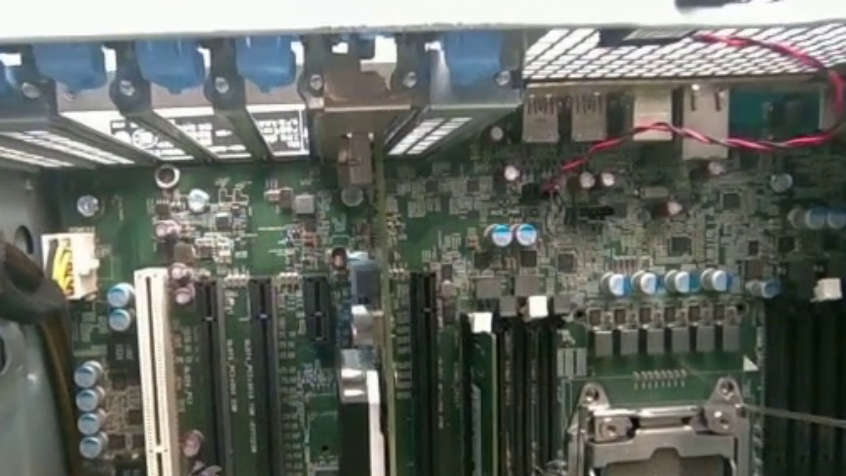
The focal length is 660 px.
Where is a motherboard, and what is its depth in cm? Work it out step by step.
Position in the image: (460, 328)
Edge pixels: (83, 425), (768, 354)
Apparent span = √((768 - 83)² + (425 - 354)²) = 689 px
True span ≈ 27.1 cm
Depth = focal length · true span / apparent span = 660 · 27.1 / 689 = 26.0 cm
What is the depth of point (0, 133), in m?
0.156
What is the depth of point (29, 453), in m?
0.230
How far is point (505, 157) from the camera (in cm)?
25.4
